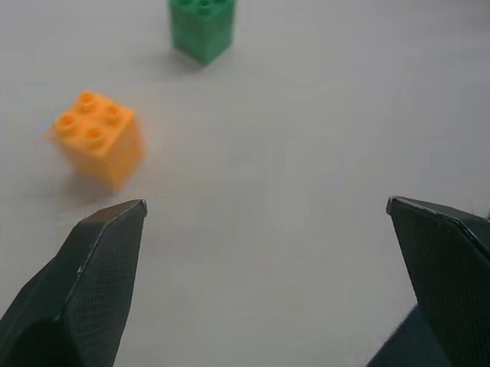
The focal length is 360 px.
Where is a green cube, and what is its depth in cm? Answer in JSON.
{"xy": [201, 11], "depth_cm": 20.2}
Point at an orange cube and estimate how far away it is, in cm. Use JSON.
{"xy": [97, 133], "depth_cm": 16.5}
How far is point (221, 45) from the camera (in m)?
0.231
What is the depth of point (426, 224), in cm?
8.0
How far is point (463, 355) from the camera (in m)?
0.068
